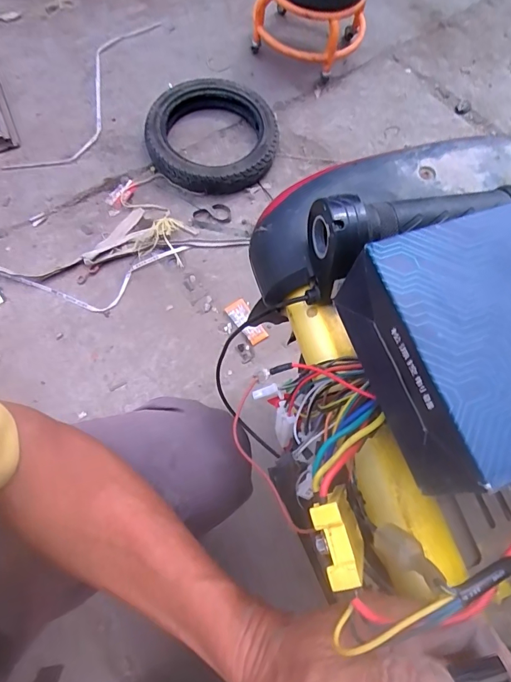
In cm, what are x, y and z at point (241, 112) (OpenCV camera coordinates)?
(-3.8, -61.0, 109.4)

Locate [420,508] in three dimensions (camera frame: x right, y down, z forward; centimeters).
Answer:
(9.8, 10.0, 24.3)

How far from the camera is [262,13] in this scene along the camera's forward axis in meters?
1.132

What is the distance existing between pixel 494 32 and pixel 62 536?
1.753 metres

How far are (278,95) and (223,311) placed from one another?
0.675m

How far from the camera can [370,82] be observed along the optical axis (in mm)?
1236

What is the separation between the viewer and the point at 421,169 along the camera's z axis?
314mm

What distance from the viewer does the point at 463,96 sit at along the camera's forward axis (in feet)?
4.034

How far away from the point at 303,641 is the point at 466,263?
20.5 centimetres

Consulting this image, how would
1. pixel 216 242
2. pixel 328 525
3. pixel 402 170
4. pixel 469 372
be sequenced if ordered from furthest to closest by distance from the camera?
pixel 216 242, pixel 402 170, pixel 328 525, pixel 469 372

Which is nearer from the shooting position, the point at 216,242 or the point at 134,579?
the point at 134,579

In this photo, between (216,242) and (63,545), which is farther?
(216,242)

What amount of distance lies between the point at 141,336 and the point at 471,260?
804mm

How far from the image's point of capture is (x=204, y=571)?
26.4 cm

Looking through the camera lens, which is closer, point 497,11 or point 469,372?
point 469,372

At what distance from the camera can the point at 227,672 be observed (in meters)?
0.234

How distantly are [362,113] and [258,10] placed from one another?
0.396 metres

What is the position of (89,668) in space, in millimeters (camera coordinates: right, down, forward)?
(-270, 531, 663)

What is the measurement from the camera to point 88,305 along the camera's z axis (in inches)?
35.43

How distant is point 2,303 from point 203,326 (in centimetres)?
43.6

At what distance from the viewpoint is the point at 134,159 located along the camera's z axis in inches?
40.78

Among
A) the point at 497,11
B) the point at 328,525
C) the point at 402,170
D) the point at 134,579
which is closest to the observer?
the point at 328,525

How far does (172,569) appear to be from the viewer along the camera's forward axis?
264mm
